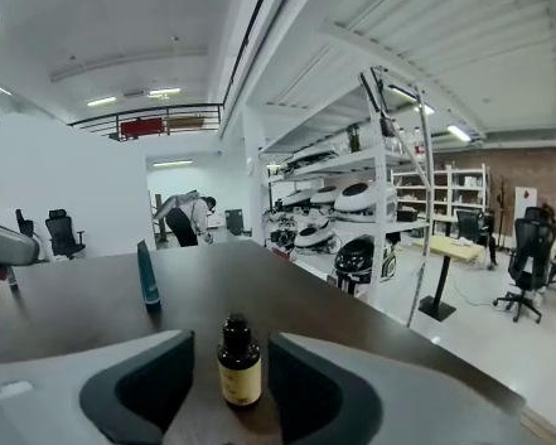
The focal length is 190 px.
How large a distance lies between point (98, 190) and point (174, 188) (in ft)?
8.92

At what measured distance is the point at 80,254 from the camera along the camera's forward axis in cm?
229.6

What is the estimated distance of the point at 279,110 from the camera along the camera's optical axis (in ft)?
10.65

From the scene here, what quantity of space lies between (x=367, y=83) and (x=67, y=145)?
4431 millimetres

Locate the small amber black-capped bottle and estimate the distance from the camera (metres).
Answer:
(240, 367), 0.102 metres

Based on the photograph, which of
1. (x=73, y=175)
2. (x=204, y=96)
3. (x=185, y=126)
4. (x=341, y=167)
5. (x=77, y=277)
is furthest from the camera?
(x=204, y=96)

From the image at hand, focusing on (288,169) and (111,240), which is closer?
(288,169)

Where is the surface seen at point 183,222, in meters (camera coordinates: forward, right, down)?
(2.398, -1.286, -0.017)

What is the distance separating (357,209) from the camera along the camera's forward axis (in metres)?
1.19

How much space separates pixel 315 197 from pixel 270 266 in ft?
4.50

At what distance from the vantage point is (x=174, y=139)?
166.75 inches

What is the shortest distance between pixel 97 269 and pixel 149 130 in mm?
5323

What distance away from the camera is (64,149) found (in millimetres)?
2046

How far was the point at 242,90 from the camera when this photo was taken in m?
2.56

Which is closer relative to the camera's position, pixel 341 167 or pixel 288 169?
pixel 341 167

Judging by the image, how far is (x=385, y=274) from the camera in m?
1.14

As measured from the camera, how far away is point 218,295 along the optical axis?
0.970 ft

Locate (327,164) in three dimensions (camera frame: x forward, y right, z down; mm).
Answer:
(1360, 353, -408)
